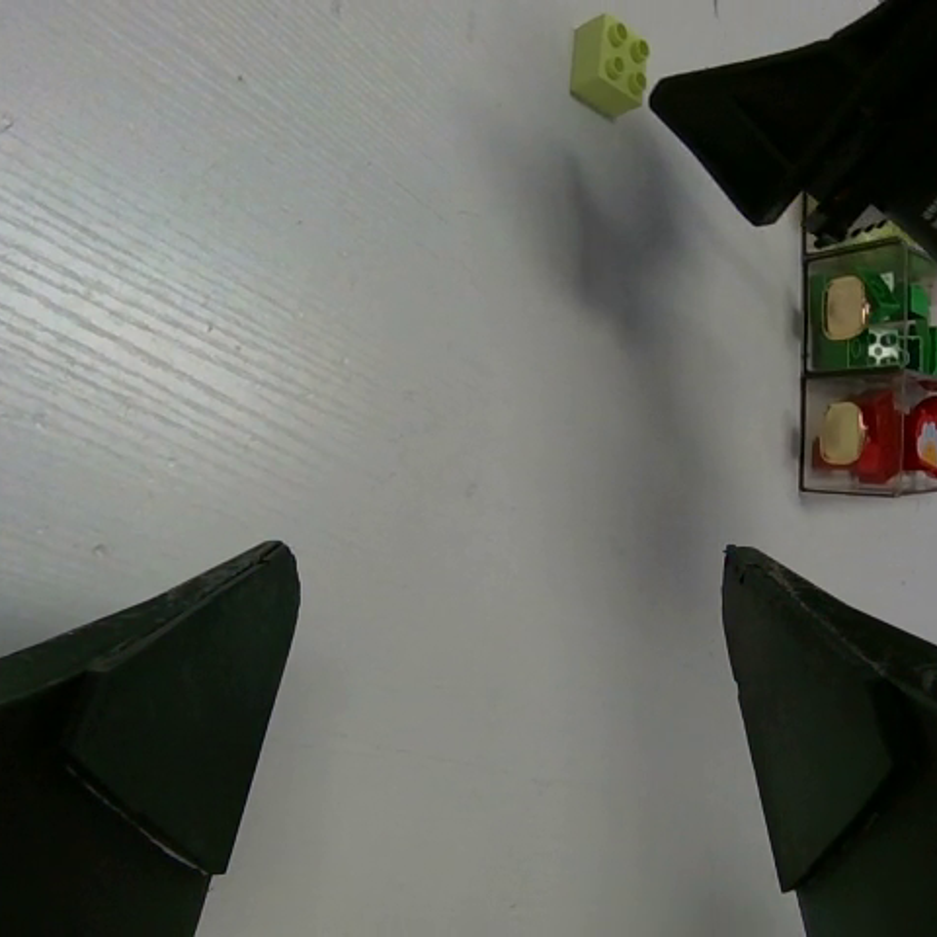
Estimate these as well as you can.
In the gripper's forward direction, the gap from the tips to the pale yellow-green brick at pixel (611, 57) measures 28.8 cm.
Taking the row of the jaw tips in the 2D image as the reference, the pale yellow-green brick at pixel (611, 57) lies above it.
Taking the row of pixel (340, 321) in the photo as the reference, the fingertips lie below it.
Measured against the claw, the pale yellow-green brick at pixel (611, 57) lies right.
